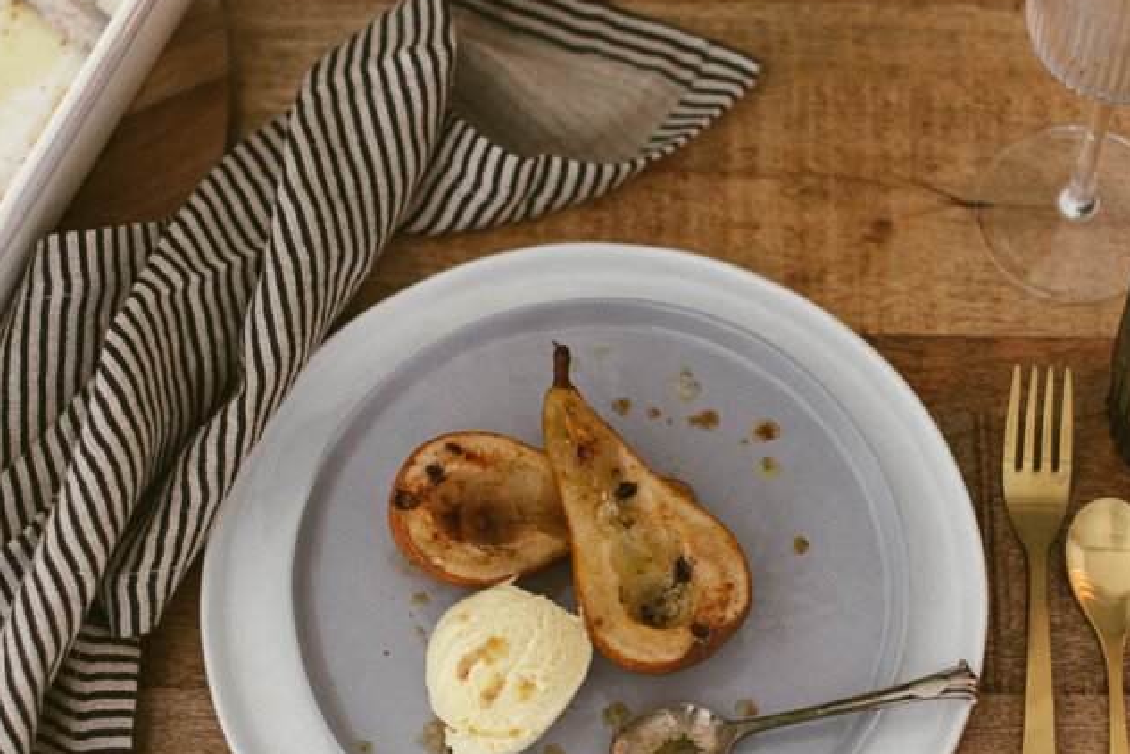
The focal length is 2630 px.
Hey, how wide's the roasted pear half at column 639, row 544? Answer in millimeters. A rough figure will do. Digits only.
51
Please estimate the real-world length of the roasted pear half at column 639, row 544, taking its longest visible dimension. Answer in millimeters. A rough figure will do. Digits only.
120
